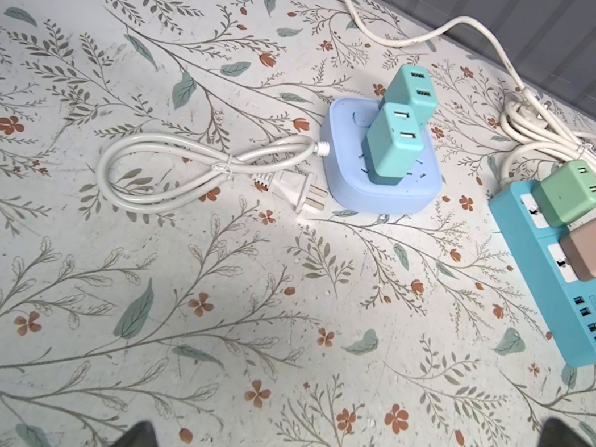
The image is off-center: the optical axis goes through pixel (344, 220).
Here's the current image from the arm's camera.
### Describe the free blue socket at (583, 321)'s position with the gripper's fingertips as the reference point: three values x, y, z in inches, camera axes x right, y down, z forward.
(7.6, 0.9, 8.6)

